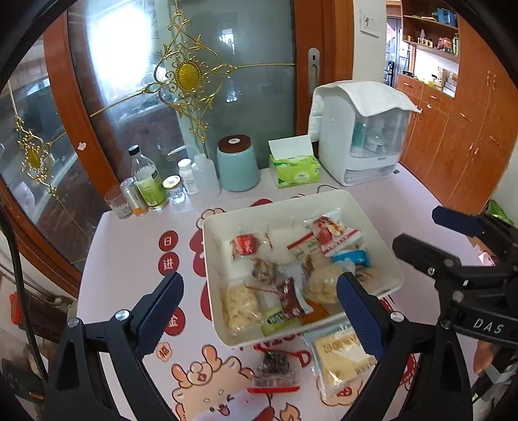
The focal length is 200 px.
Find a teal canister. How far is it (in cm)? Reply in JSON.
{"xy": [236, 157], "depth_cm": 47.3}
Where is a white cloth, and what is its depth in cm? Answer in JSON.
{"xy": [373, 98], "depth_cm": 34.6}
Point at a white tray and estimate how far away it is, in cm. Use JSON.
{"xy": [281, 220], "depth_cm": 42.8}
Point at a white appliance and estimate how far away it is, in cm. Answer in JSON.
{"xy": [358, 121], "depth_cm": 39.4}
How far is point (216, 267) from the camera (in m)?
0.361
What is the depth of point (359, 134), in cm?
42.4
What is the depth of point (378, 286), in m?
0.257
